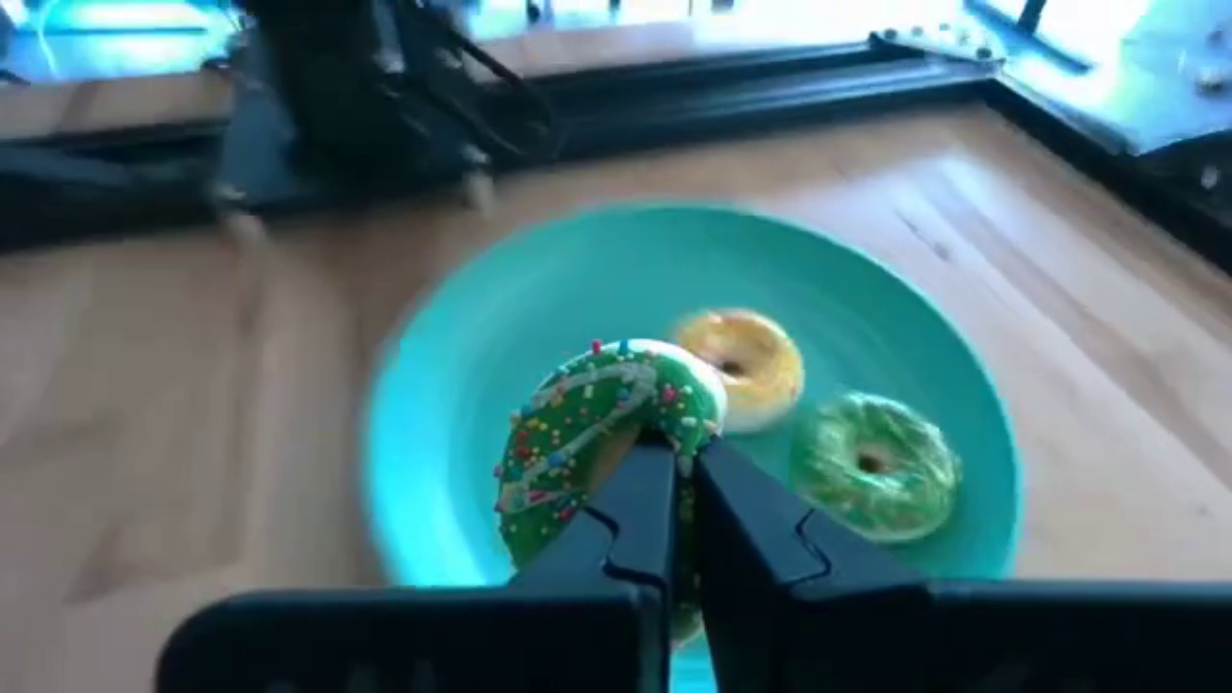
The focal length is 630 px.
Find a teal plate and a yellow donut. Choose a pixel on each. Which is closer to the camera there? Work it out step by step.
Teal plate: pixel (601, 276), depth: about 25.5 cm
Yellow donut: pixel (738, 339), depth: about 21.9 cm
Depths: 21.9 < 25.5
Closer: yellow donut
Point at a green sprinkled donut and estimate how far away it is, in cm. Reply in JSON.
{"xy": [636, 385], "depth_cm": 10.2}
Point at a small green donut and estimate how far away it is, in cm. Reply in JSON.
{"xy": [874, 462], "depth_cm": 19.4}
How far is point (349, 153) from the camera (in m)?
0.29
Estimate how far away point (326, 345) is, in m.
0.25
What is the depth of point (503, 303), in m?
0.24
